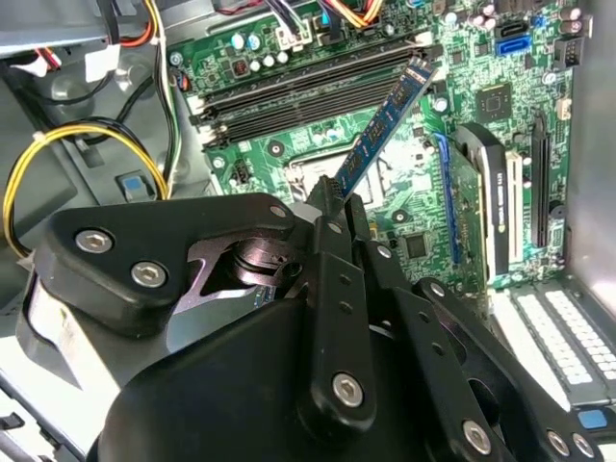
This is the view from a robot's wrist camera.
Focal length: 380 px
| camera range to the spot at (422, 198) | 11.1 inches. |
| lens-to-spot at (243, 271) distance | 4.4 inches. |
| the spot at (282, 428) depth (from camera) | 2.4 inches. |
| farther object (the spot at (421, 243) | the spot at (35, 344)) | The spot at (421, 243). |
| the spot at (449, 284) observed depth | 12.6 inches. |
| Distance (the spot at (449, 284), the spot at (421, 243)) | 2.0 inches. |
